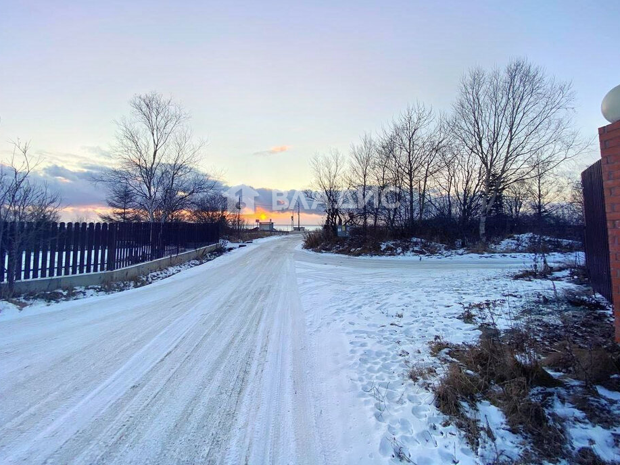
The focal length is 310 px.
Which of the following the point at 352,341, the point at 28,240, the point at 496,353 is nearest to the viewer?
the point at 496,353

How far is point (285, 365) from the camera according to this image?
4.39m

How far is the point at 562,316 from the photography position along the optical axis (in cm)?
514

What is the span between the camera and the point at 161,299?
8620 mm

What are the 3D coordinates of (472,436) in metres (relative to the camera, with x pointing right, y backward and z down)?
(1.41, -2.66, 1.78)

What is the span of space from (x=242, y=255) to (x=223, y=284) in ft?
34.1

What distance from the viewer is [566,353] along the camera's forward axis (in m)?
3.66

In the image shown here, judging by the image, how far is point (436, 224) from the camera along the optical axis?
23.7 m

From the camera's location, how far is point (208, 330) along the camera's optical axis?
5.88m

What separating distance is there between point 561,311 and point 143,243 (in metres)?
15.1

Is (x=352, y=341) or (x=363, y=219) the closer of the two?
(x=352, y=341)

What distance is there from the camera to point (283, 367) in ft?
14.2

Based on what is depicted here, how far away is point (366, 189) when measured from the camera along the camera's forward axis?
26.6 meters

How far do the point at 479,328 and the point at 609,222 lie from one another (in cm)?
248

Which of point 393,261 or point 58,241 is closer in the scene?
point 58,241

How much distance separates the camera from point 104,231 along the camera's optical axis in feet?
37.6

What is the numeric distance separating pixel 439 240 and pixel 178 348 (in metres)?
20.2

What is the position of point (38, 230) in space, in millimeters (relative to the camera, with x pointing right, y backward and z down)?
(-7748, -8964, -48)

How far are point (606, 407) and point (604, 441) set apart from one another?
0.53 meters

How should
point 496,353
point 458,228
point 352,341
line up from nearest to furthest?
point 496,353 < point 352,341 < point 458,228

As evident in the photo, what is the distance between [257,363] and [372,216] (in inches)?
841

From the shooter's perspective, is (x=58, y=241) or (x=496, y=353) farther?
(x=58, y=241)

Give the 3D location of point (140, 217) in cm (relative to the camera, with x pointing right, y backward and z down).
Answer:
(-1595, -2933, -137)
